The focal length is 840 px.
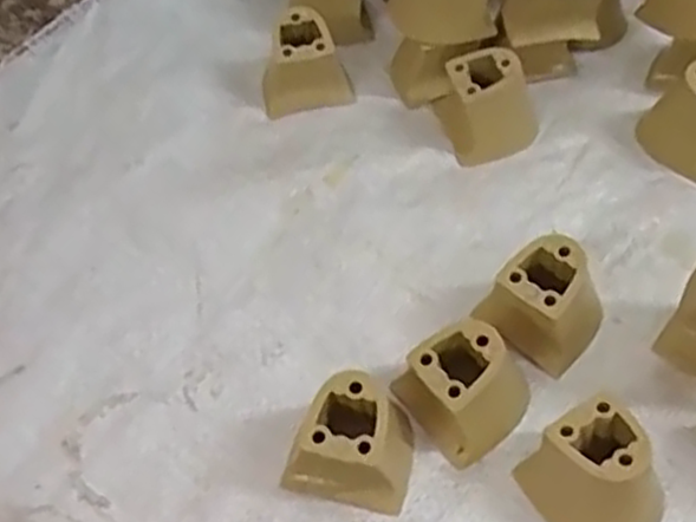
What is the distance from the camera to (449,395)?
290 millimetres

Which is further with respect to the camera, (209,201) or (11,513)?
(209,201)

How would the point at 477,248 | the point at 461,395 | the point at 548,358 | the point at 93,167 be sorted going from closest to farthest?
1. the point at 461,395
2. the point at 548,358
3. the point at 477,248
4. the point at 93,167

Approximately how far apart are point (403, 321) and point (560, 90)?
15.9 cm

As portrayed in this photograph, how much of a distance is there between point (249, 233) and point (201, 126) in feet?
0.249

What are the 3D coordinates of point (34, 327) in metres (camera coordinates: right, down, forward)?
(-0.128, 0.027, 0.349)

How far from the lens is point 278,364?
339 millimetres

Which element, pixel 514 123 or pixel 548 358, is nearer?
pixel 548 358

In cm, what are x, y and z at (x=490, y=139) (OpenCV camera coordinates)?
(6.7, -5.7, 39.5)

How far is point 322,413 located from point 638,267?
157mm

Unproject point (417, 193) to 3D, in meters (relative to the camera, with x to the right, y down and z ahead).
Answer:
(0.032, -0.031, 0.382)

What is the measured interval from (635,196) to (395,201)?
0.354ft

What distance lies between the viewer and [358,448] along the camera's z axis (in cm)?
28.0

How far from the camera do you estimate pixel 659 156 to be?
0.384 meters

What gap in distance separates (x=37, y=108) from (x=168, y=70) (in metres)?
0.068

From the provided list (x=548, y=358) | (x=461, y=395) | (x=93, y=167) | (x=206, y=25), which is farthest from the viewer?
(x=206, y=25)

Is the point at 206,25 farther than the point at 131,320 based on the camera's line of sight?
Yes

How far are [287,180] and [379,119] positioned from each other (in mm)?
60

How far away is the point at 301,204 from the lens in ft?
1.251

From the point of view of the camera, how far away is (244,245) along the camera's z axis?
0.371 m

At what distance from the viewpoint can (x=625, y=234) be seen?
0.366 meters

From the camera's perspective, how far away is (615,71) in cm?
42.7

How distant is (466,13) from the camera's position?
0.391 metres
